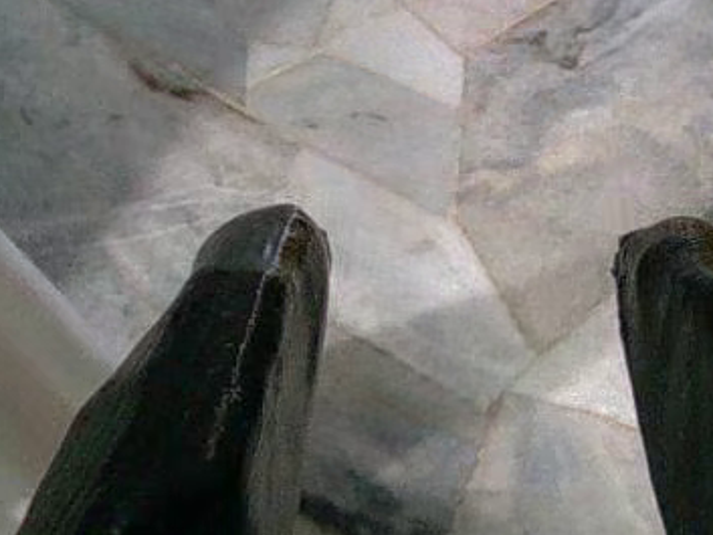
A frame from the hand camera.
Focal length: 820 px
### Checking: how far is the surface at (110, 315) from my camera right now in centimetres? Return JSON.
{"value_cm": 75.9}

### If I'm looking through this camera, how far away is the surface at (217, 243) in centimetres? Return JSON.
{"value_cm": 8.6}

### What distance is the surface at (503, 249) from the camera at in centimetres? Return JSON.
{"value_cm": 80.1}

